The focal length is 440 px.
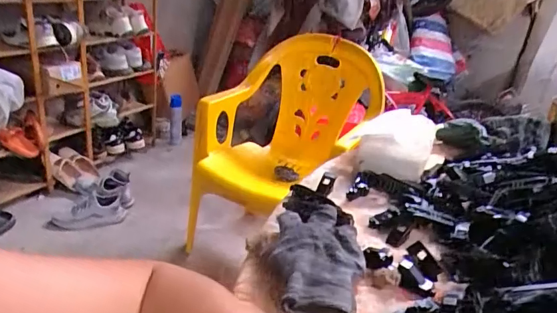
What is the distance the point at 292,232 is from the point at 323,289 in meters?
0.07

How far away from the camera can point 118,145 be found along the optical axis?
2.05 metres

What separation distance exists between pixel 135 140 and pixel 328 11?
3.929ft

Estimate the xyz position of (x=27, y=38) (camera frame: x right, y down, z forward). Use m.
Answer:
(-0.836, -0.391, 1.440)

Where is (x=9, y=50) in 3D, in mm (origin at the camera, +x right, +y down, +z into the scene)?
(-916, -362, 1472)

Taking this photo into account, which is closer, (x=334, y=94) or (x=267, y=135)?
(x=334, y=94)

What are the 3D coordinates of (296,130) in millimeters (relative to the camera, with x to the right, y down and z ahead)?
(71, -102, 1728)

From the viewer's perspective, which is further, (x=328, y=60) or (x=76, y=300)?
(x=328, y=60)

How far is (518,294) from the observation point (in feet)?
1.13

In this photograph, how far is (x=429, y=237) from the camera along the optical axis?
1.616 ft

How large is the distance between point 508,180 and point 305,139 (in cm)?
119.1

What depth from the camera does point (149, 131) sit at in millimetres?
2201

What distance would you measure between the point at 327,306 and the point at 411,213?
0.18 m

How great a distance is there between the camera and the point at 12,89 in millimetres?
1399

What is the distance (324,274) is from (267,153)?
1234mm

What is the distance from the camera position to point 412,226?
49.8cm

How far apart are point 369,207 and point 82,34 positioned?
1.38m

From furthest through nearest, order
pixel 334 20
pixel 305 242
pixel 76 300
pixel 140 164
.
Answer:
pixel 334 20
pixel 140 164
pixel 305 242
pixel 76 300

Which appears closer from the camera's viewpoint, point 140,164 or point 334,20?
point 140,164

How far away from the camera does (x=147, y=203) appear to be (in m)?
1.93

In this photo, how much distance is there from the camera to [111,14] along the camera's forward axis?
5.466 feet

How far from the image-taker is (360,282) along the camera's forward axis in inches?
16.47

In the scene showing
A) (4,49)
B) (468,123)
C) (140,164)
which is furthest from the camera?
(140,164)
